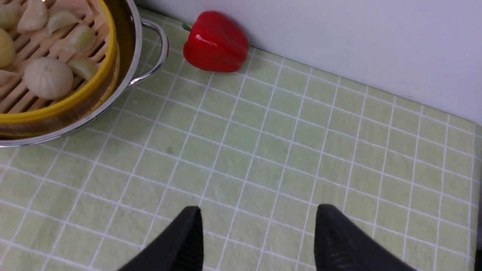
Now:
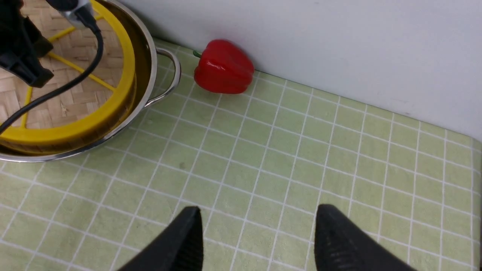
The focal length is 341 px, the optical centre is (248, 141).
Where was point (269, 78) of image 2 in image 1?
[266, 56]
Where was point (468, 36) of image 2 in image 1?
out of view
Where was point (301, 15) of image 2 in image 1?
out of view
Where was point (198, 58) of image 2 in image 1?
[188, 32]
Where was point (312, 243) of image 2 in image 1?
[307, 234]
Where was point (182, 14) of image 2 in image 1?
out of view
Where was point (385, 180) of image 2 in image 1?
[383, 168]
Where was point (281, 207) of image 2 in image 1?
[275, 195]
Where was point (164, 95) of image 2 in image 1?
[150, 73]
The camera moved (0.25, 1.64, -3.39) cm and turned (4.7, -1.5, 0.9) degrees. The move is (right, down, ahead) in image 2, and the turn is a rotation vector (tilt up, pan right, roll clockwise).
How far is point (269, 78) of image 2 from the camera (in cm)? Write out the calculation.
In image 1: (266, 56)
Lens distortion: small
Corrected for the turn = (266, 56) rotated by (-4.7, 1.5, -0.9) degrees = (273, 85)
Disparity in y = 85 - 78 = 7 px, too small to triangulate
Estimated depth ≈ 58.7 cm
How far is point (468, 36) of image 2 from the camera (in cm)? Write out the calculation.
In image 1: out of view, so can't triangulate
Estimated depth ≈ 41.9 cm
